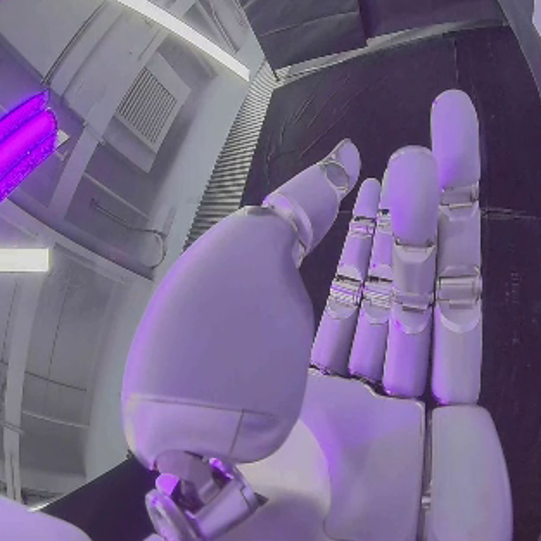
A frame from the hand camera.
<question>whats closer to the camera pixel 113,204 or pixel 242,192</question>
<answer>pixel 242,192</answer>
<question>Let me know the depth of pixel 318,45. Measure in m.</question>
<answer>1.056</answer>
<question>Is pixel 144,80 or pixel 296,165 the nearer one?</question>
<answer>pixel 296,165</answer>
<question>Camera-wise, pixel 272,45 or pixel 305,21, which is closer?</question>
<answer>pixel 305,21</answer>
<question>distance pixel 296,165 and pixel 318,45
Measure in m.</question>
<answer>0.657</answer>
